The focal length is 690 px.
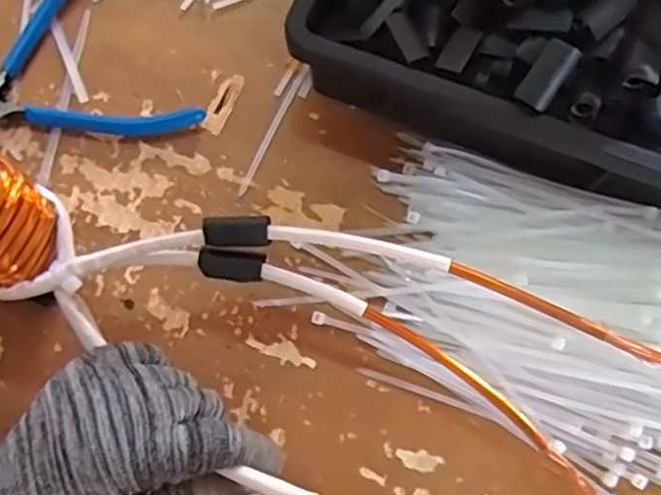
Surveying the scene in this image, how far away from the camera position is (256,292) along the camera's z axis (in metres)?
0.392

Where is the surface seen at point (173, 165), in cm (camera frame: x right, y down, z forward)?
(-9.4, -4.7, 41.3)

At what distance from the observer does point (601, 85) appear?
357 mm

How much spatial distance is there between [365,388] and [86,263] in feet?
0.526

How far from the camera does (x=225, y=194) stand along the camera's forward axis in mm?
409

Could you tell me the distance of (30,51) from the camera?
0.428 m

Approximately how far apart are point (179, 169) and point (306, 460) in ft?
0.605

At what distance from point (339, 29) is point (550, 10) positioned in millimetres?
107

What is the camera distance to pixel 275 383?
374 millimetres

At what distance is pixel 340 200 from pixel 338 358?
9.4cm

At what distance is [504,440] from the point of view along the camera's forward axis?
36.4cm

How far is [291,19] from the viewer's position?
1.233 feet

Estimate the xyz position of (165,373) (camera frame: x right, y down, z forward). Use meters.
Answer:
(-0.077, 0.059, 0.310)

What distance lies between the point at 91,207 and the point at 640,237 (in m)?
0.308

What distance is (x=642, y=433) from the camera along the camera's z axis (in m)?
0.361

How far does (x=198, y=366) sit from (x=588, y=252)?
22.1 cm

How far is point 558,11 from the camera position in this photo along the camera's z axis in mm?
363

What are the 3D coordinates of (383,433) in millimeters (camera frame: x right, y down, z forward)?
(28, 102, 366)
